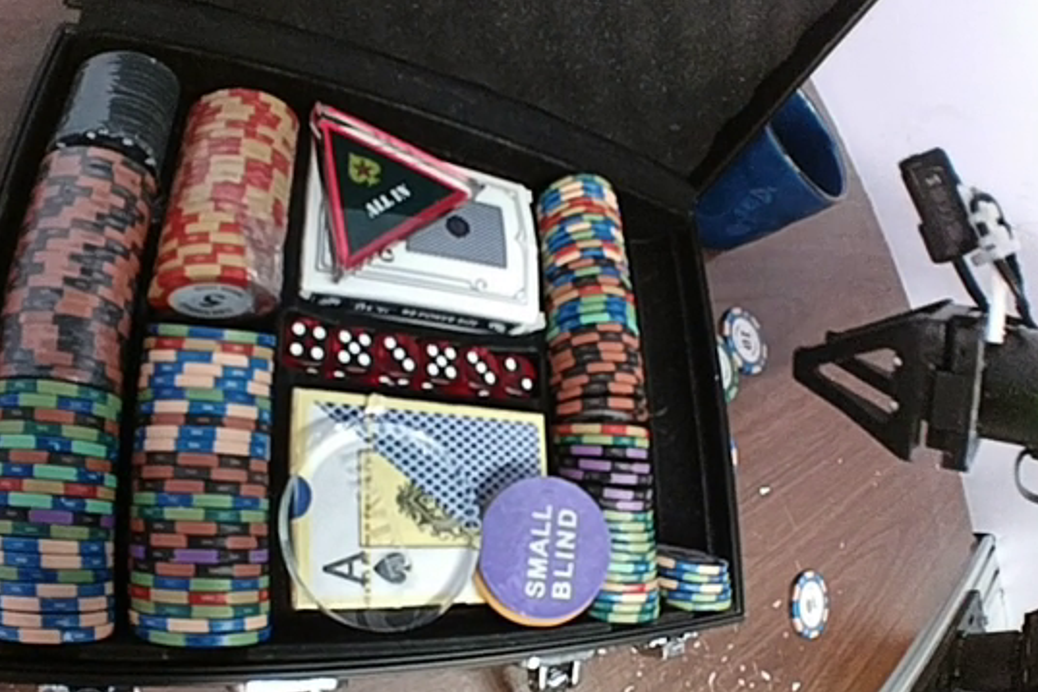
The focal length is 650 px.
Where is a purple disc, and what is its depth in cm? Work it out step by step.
Pixel: (544, 565)
Opposite edges: (544, 478), (544, 625)
Size in the image = 625 − 478 = 147 px
Actual size ≈ 4.8 cm
Depth = focal length × actual size ÷ size in the image = 650 × 4.8 ÷ 147 = 21.2 cm
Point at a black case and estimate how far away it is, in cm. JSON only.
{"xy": [625, 62], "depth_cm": 24.7}
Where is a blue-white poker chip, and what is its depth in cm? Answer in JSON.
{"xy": [810, 594], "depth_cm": 35.6}
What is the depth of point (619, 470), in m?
0.229
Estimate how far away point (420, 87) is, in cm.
22.2
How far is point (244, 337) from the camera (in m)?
0.165
